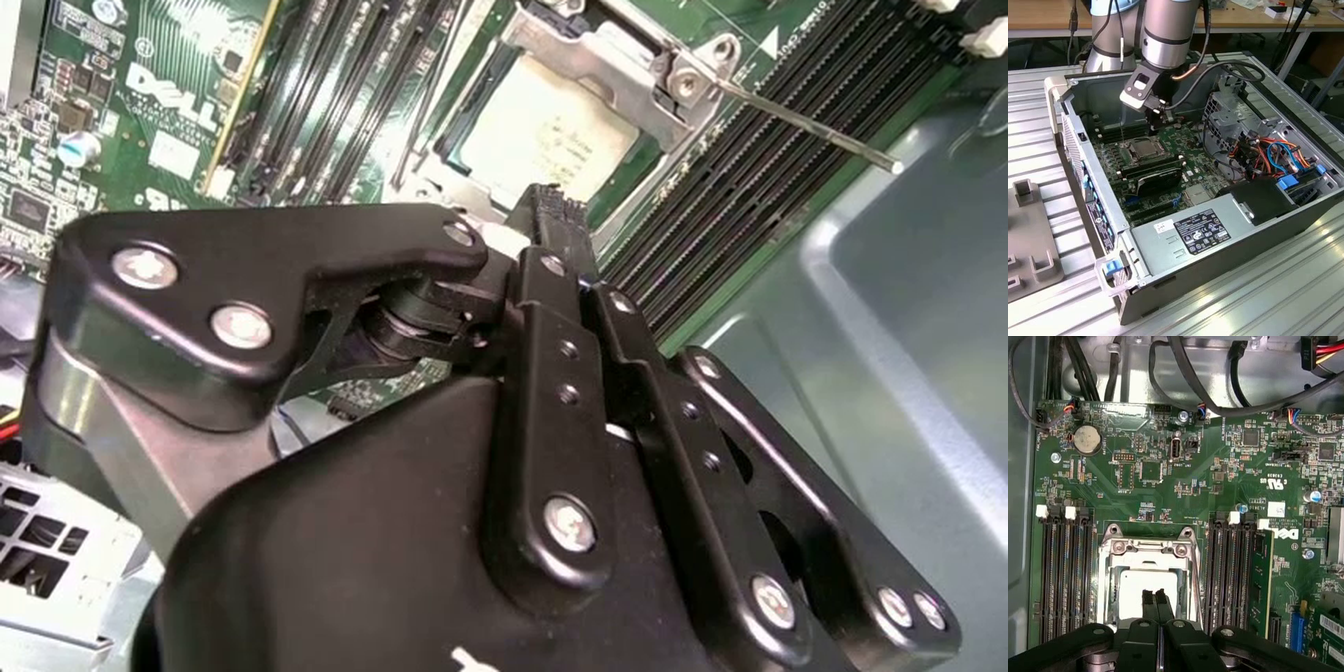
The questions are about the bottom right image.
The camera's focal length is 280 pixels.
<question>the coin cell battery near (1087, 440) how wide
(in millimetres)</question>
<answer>20 mm</answer>
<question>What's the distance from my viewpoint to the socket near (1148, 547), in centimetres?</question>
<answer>20.8 cm</answer>
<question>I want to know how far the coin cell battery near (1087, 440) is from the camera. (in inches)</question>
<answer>8.1 in</answer>
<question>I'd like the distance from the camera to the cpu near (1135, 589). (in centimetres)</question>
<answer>20.5 cm</answer>
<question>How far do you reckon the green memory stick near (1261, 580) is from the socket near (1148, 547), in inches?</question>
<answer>3.2 in</answer>
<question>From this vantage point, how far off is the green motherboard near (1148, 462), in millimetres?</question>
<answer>212 mm</answer>
